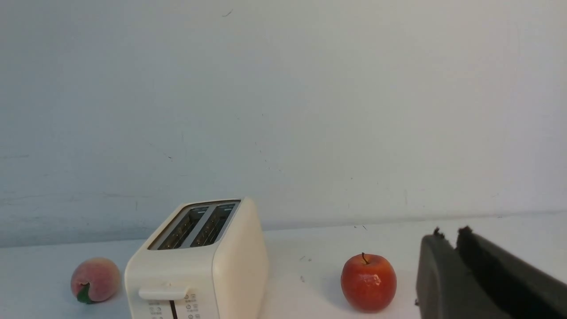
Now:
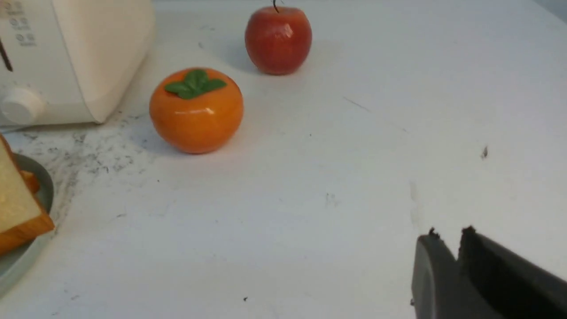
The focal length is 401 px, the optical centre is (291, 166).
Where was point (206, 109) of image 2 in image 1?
out of view
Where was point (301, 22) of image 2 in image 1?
[387, 271]
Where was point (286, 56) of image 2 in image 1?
[376, 299]
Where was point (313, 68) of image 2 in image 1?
[400, 302]
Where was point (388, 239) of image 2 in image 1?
out of view
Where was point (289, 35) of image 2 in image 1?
[377, 284]
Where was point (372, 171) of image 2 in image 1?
out of view
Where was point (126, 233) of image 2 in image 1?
out of view
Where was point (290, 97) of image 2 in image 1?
out of view
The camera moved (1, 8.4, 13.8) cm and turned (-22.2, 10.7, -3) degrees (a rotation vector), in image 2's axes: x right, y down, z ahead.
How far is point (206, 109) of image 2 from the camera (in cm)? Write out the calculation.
In image 1: out of view, so can't triangulate
Estimated depth: about 33.1 cm
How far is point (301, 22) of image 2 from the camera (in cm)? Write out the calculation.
In image 1: (387, 271)
Lens distortion: small
Corrected for the turn = (387, 271) rotated by (22.2, -10.7, 3) degrees = (307, 115)
Shift in y = 115 - 22 = 93 px
Pixels from centre = 115 - 166 = -51 px
Depth = (focal length * move down - pixels from centre * move ahead) / shift = (401 * 8.4 - (-51) * 13.8) / 93 = (3368.4 - (-703.8)) / 93 = 4072.2 / 93 = 43.8 cm
